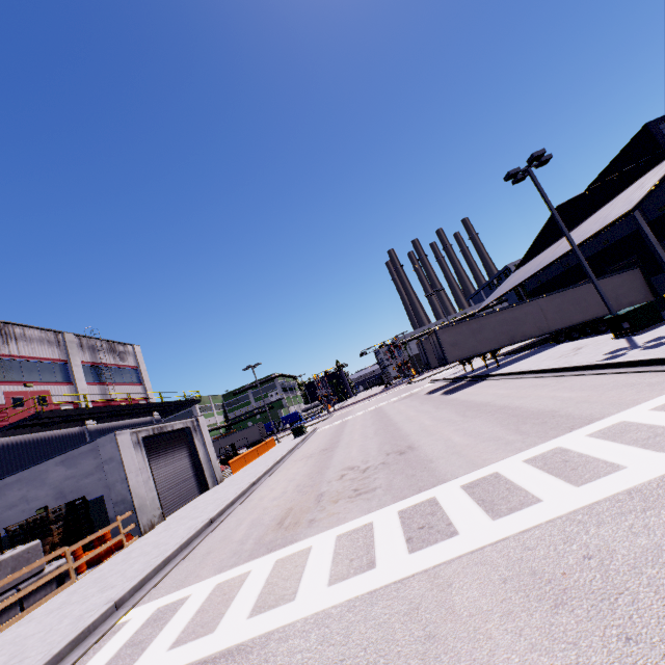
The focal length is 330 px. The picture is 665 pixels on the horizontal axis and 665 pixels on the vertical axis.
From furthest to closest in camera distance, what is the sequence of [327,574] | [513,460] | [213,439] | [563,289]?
[213,439] → [563,289] → [513,460] → [327,574]

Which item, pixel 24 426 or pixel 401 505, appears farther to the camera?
pixel 24 426

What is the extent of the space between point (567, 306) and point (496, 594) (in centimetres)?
2598

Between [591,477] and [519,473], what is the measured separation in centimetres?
136

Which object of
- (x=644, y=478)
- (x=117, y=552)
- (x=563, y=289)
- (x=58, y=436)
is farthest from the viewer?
(x=563, y=289)

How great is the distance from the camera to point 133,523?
15.0 metres

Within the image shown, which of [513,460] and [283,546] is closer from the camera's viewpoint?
[513,460]

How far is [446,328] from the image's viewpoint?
2470 cm

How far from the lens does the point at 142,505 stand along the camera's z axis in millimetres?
15641

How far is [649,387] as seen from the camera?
8227mm

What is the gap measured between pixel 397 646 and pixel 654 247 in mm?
21281

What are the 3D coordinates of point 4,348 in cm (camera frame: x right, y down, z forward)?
(-2067, 102, 2097)

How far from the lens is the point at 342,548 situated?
21.0 feet

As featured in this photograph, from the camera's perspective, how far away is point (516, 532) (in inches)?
184

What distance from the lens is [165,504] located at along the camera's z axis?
17.9 meters

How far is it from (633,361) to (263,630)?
12164 millimetres

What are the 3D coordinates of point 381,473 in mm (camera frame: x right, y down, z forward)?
(1538, 4387, 10359)

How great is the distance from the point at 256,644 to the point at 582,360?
15.0 metres

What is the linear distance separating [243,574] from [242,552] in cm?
147

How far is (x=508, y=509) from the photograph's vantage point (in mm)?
5348

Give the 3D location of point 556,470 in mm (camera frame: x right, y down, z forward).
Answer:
(4035, 2481, 5992)

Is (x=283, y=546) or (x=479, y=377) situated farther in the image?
(x=479, y=377)

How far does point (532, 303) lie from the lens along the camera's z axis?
80.1ft
